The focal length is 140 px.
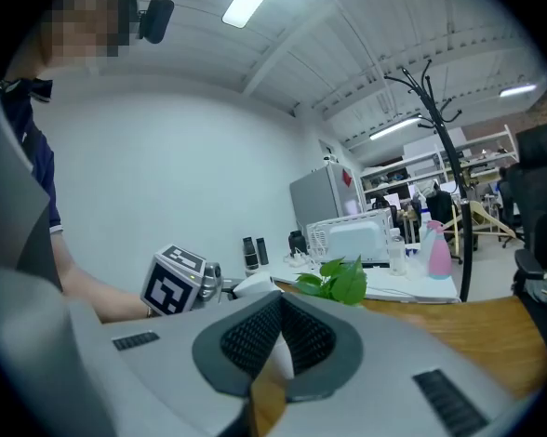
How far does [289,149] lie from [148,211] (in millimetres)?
1595

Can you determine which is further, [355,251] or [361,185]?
[361,185]

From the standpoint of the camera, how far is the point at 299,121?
189.8 cm

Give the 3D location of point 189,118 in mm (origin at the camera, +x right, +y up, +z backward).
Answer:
(-731, 866, -974)

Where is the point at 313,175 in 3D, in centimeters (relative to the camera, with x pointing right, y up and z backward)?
(37.1, 41.1, -127.0)

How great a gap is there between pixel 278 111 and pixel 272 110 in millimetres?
131

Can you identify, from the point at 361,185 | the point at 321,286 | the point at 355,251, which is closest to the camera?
the point at 321,286

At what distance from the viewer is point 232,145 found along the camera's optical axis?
118.8cm

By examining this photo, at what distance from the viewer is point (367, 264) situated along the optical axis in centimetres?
57.7

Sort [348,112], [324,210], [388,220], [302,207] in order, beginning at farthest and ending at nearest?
[348,112], [302,207], [324,210], [388,220]

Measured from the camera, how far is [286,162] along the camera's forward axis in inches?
62.00

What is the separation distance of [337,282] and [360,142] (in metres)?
3.94

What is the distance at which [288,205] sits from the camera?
4.844 feet

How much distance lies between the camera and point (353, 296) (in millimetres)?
187

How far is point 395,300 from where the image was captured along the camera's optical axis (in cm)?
29.6

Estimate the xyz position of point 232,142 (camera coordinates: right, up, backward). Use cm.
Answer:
(-38.5, 70.2, -119.4)

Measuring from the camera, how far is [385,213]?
0.51 m

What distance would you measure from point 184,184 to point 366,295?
1.19 m

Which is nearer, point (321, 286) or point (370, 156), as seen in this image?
point (321, 286)

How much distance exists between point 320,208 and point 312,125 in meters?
1.35

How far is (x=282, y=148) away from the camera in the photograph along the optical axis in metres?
1.58

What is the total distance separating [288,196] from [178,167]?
3.486 feet

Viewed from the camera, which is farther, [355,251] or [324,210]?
[324,210]
